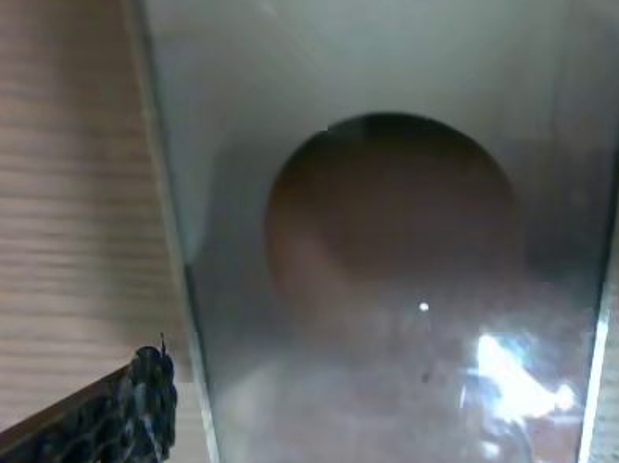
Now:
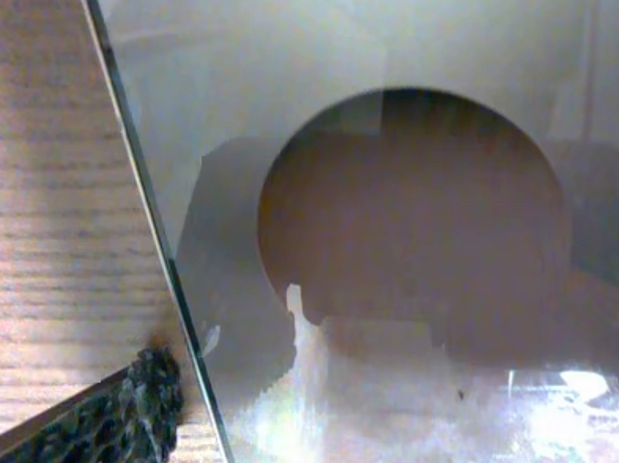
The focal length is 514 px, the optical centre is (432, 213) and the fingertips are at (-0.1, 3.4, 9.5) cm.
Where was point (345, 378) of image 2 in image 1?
[326, 363]
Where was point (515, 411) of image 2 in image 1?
[469, 394]
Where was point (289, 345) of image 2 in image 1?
[281, 328]
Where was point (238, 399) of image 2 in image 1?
[232, 376]
